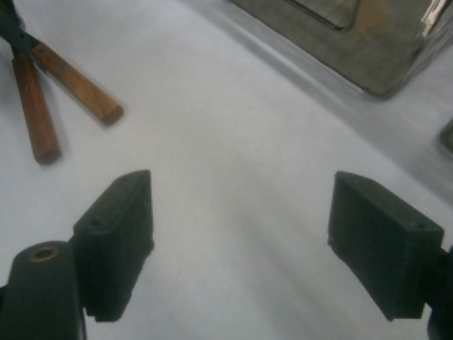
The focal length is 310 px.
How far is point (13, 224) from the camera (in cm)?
18.6
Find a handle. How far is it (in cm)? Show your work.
Pixel: (41, 132)
Opposite edges: (24, 110), (46, 105)
Span in pixels = √((46 - 24)² + (110 - 105)²) = 23 px
Physical span ≈ 1.5 cm
Distance = focal length · physical span / span in pixels = 310 · 1.5 / 23 = 20.2 cm
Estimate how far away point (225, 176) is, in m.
0.178
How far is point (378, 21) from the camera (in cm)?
14.3
